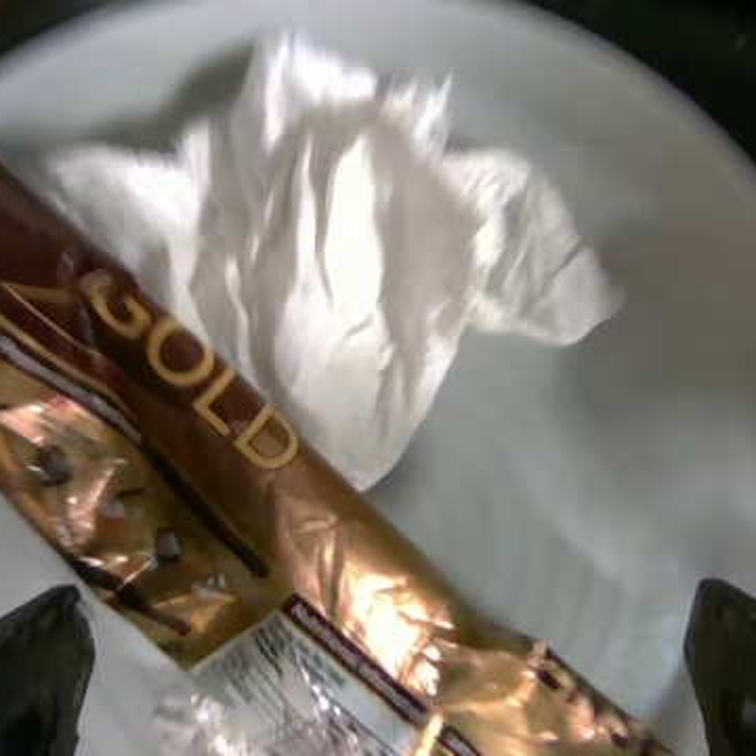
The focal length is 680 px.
<question>In relation to the wrapper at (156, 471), is the plate at (637, 463) right or left in the image?</question>
<answer>right</answer>
<question>To move away from the wrapper, should the gripper go up or down in the image?</question>
<answer>down</answer>
<question>From the camera's viewpoint, does the plate at (637, 463) sit closer or farther than the wrapper?</question>
<answer>farther</answer>
